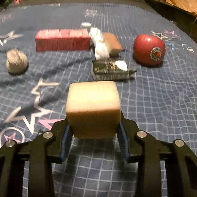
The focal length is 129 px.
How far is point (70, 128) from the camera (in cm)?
9.6
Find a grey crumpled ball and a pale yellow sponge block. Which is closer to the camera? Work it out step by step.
Grey crumpled ball: at (17, 61), depth: about 21.1 cm
Pale yellow sponge block: at (93, 109), depth: about 8.9 cm
Compare the depths: 8.9 < 21.1
Answer: pale yellow sponge block
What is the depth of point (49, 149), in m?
0.066
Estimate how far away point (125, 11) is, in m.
0.657
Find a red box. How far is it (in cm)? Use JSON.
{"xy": [62, 40], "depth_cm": 28.4}
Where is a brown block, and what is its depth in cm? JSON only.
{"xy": [113, 44], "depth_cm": 28.0}
